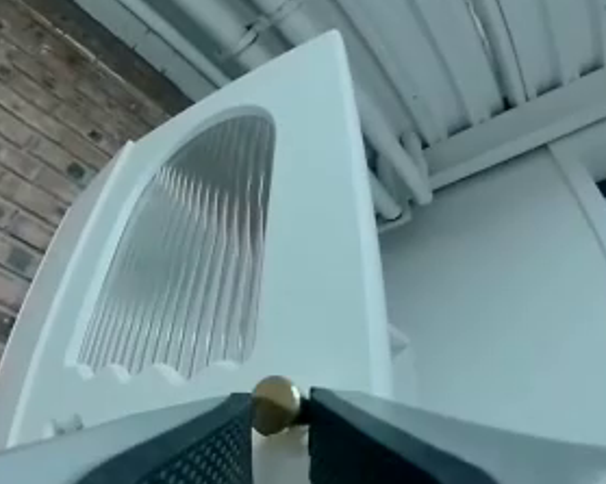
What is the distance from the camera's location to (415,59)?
49.42 inches

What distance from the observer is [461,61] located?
124.8cm

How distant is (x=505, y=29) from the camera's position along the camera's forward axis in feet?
3.541

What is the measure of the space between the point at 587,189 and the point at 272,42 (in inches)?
54.00

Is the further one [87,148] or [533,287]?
[533,287]

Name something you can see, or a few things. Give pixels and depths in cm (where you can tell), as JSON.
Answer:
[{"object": "ribbed glass pane", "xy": [179, 248]}, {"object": "small brass knob", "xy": [272, 409], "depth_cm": 11.1}]

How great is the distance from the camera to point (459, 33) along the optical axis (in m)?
1.145

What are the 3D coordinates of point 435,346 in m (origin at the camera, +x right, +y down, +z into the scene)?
(0.552, 0.436, 1.297)

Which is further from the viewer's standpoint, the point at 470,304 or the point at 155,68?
the point at 470,304

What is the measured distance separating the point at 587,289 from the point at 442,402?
0.701m

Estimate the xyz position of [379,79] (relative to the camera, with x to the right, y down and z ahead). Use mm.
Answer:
(341, -717, 1345)

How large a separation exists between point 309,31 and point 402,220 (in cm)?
94.2

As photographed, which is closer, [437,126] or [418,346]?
[418,346]

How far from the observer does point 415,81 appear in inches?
52.72

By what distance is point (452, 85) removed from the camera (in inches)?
53.18

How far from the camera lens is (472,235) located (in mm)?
1418

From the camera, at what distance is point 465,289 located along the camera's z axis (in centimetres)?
132.8

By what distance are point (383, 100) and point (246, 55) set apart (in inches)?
31.37
